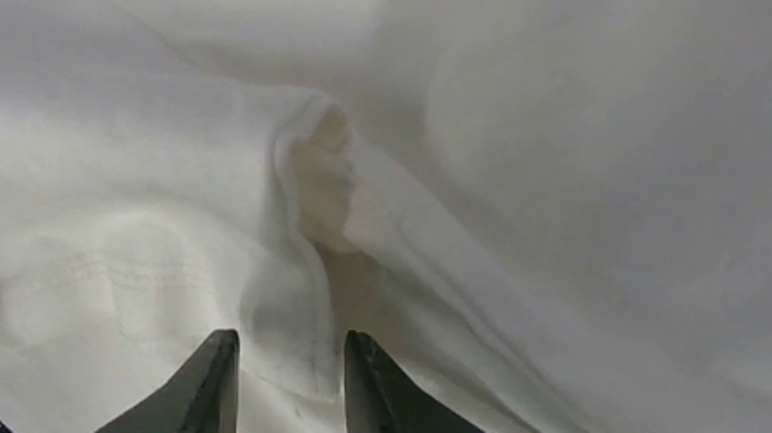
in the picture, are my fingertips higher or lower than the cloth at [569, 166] In the picture, the fingertips appear lower than the cloth at [569, 166].
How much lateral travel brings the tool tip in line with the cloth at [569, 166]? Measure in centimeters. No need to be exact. 5 cm to the right to line up with the cloth at [569, 166].
